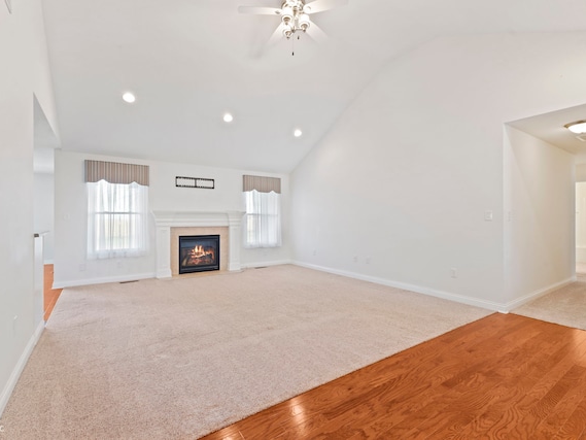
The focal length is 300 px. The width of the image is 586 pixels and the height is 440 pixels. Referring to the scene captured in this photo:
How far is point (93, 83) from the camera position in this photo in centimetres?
419

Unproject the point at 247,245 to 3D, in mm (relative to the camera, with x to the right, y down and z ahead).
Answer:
(-1079, 610, 7149)

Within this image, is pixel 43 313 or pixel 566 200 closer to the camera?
pixel 43 313

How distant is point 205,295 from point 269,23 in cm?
393

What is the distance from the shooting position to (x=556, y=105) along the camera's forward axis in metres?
3.41

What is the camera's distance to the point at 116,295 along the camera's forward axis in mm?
4610

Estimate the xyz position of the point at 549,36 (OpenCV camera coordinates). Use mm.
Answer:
(2806, -2009, 3386)

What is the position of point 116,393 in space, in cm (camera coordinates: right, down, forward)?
(-119, 117, 202)

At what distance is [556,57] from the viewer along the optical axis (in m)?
3.37

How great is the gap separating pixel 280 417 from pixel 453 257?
3562 mm

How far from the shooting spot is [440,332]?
3206 millimetres

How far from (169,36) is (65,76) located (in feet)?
5.08

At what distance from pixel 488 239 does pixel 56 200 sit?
267 inches

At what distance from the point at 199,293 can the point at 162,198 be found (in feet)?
7.88

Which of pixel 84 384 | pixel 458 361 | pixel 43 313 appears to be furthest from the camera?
pixel 43 313

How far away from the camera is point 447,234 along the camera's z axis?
14.6 feet

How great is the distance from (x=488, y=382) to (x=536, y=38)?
3705 mm

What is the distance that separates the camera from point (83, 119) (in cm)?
466

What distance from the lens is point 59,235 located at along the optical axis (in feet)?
16.8

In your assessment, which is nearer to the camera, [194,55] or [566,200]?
[194,55]

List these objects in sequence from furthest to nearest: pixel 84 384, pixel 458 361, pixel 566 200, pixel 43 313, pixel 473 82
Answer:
pixel 566 200 → pixel 473 82 → pixel 43 313 → pixel 458 361 → pixel 84 384

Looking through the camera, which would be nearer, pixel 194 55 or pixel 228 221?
pixel 194 55

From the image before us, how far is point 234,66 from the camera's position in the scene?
4.54 meters
